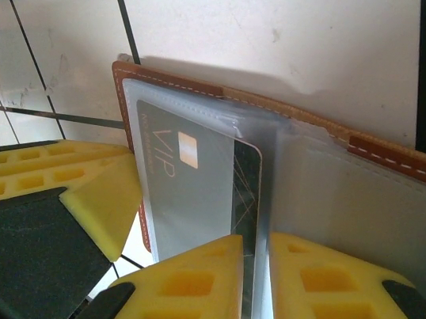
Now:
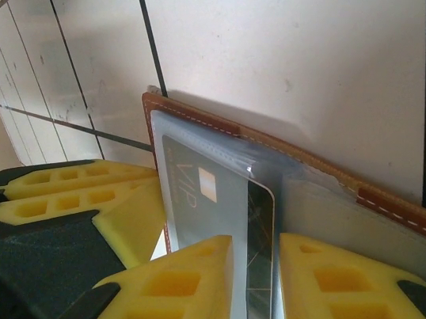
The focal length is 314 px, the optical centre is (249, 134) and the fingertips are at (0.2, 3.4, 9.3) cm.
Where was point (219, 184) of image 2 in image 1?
[201, 147]
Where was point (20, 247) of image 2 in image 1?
out of view
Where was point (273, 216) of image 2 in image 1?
[260, 175]
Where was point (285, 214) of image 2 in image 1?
[274, 174]
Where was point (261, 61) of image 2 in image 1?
[246, 12]
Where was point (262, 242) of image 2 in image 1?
[247, 205]
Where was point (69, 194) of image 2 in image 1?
[30, 174]
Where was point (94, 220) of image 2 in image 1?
[62, 197]
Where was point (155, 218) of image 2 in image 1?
[130, 196]
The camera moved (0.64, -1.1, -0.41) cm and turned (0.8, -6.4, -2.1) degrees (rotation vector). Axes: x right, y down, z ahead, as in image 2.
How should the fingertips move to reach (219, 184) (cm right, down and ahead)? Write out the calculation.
Match in image 1: (201, 147)
Lens distortion: small
Without the rotation = (201, 147) rotated by (-0.8, 6.4, 2.1) degrees = (236, 150)
Shift in y = 150 − 184 = -34 px
Pixels from centre = 150 − 134 = 16 px
Depth = (focal length × move down − pixels from centre × move ahead) / shift = (314 × (-1.1) − 16 × (-0.41)) / (-34) = (-345.4 − (-6.56)) / (-34) = -338.84 / (-34) = 10.0 cm
Right of the camera = (x − centre x) × depth / focal length = (219 − 249) × 10.0 / 314 = -1.0 cm
Down from the camera = (y − centre y) × depth / focal length = (184 − 134) × 10.0 / 314 = 1.6 cm
From the fingertips = (right, down, depth) − fingertips = (-1.0, 1.6, 10.0) − (0.2, 3.4, 9.3) = (-1.2, -1.8, 0.7) cm
Between the fingers? maybe
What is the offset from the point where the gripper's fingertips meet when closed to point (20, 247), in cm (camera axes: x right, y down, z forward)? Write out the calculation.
Match in image 1: out of view, so can't triangulate
Depth by eye ≈ 9.9 cm
Right of the camera = (x − centre x) × depth / focal length = (20 − 249) × 9.9 / 314 = -7.2 cm
Down from the camera = (y − centre y) × depth / focal length = (247 − 134) × 9.9 / 314 = 3.6 cm
From the fingertips = (right, down, depth) − fingertips = (-7.2, 3.6, 9.9) − (0.2, 3.4, 9.3) = (-7.4, 0.2, 0.6) cm
Between the fingers? no
